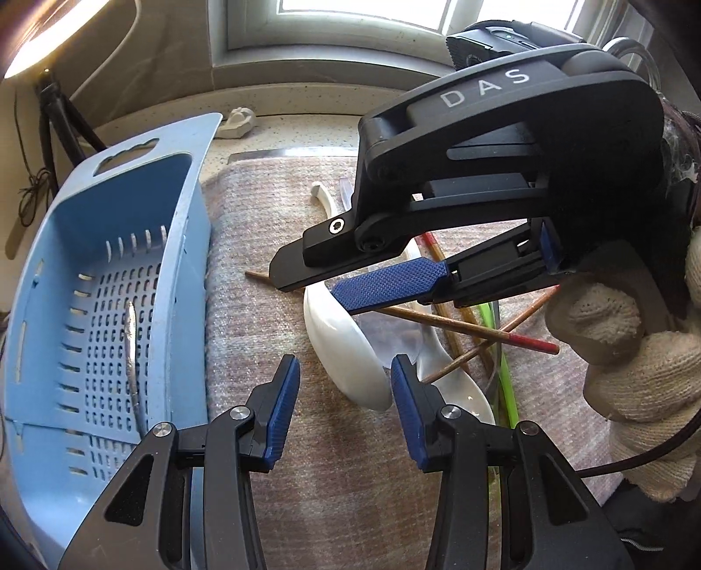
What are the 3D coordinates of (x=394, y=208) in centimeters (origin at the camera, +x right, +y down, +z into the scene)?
(1.3, -2.1, 6.7)

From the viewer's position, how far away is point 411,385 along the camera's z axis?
95 millimetres

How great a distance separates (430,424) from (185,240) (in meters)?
0.14

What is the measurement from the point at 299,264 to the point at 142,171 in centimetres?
15.6

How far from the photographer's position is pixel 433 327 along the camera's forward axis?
0.536ft

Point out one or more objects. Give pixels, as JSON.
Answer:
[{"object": "blue slotted basket", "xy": [110, 308]}]

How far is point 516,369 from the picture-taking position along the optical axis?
16.2 centimetres

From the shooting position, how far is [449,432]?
0.228 feet

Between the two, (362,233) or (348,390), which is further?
(348,390)

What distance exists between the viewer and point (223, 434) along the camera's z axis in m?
0.07

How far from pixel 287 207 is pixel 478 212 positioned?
158 millimetres

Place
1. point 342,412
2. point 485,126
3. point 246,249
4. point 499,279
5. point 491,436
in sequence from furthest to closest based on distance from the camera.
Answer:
1. point 246,249
2. point 342,412
3. point 499,279
4. point 491,436
5. point 485,126

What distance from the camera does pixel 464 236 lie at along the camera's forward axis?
207 millimetres

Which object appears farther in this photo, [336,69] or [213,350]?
[336,69]

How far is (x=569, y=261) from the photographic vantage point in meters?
0.07

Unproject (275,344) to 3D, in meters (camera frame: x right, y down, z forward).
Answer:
(-0.040, 0.031, 0.150)

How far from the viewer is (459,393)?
0.14m

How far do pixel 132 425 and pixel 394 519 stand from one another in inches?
7.18
